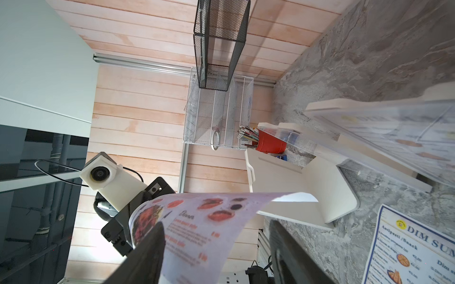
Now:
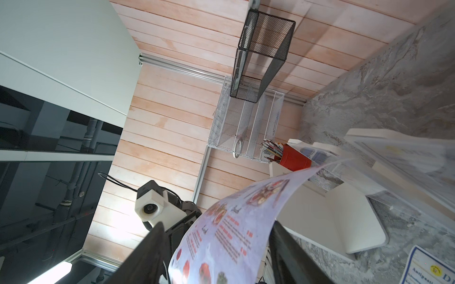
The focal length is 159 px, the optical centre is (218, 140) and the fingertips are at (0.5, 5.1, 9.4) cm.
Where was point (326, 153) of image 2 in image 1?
[290, 132]
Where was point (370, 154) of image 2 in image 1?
[330, 126]
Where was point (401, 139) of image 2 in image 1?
[355, 107]
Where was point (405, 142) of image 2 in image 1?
[358, 109]
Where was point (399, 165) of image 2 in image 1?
[357, 133]
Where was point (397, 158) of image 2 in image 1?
[354, 126]
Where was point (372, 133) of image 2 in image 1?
[328, 105]
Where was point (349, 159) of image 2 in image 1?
[312, 135]
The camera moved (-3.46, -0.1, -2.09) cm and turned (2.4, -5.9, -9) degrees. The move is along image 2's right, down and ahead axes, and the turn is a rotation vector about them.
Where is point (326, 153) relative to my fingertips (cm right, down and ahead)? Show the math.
Match in image 1: (290, 132)
Lens distortion: small
Corrected for the turn = (290, 132) rotated by (-2.4, 5.9, 9) degrees = (311, 152)
Parallax in x = 311 - 326 = -15 px
Pixels from centre = 311 - 218 = 93 px
Depth = (focal length * move right - pixels from centre * move ahead) / parallax = (159 * (-3.46) - 93 * (-2.09)) / (-15) = (-550.14 - (-194.37)) / (-15) = -355.77 / (-15) = 23.7 cm
Right of the camera ≈ 16.2 cm
Down from the camera ≈ 1.8 cm
Offset = (right, down, depth) - fingertips = (16.2, 1.8, 23.7) - (0.5, 5.1, 9.4) = (15.7, -3.3, 14.3) cm
Between the fingers? no
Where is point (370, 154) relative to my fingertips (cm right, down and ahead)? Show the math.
Match in image 1: (330, 126)
Lens distortion: small, but non-square pixels can throw off triangulation
Estimated depth ≈ 19.8 cm
Right of the camera ≈ 19.1 cm
Down from the camera ≈ 1.7 cm
Offset = (right, down, depth) - fingertips = (19.1, 1.7, 19.8) - (0.5, 5.1, 9.4) = (18.6, -3.4, 10.4) cm
Between the fingers? no
